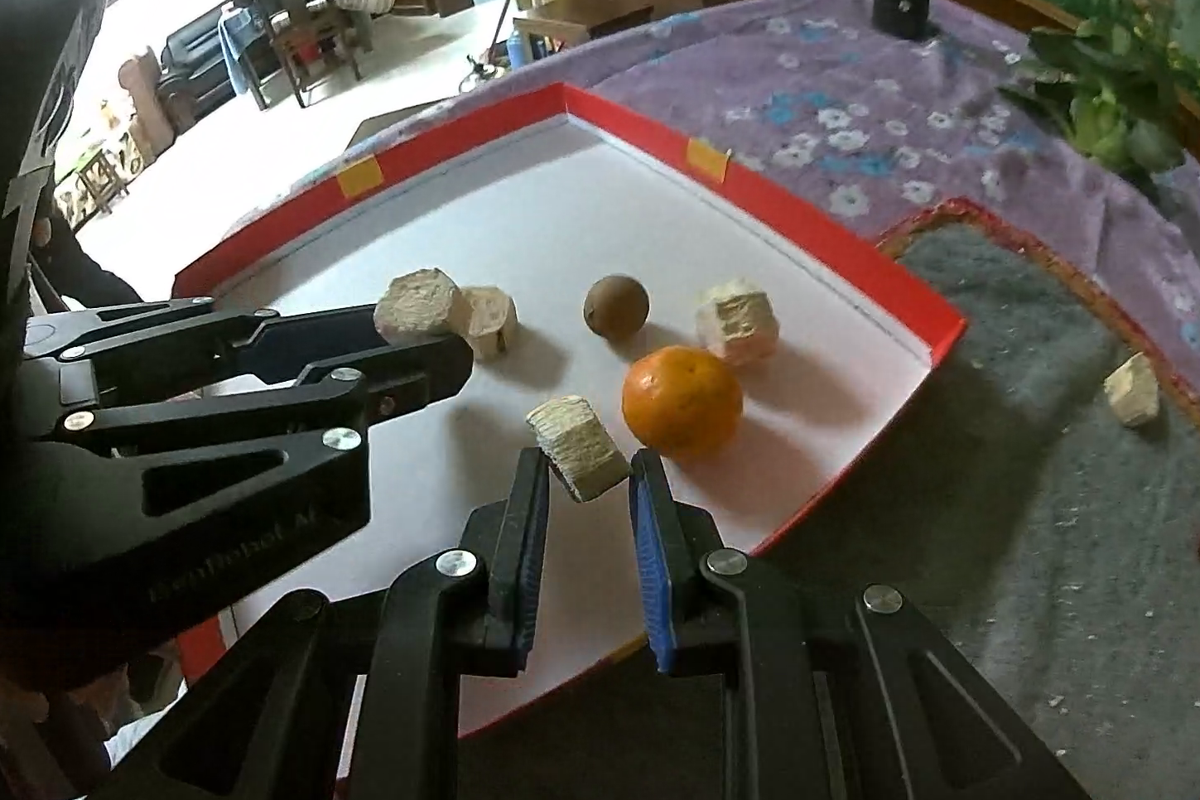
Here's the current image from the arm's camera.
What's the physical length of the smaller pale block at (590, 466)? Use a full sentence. Taking its longest dimension, the smaller pale block at (590, 466) measures about 0.024 m.
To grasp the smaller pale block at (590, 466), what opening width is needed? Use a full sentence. The breadth of the smaller pale block at (590, 466) is about 0.014 m.
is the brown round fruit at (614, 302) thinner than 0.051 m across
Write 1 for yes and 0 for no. 1
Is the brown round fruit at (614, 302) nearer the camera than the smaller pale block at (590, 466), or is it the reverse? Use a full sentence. Of the brown round fruit at (614, 302) and the smaller pale block at (590, 466), nearest the camera position is the smaller pale block.
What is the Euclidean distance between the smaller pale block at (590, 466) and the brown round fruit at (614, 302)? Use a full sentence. From the smaller pale block at (590, 466) to the brown round fruit at (614, 302) it is 0.071 m.
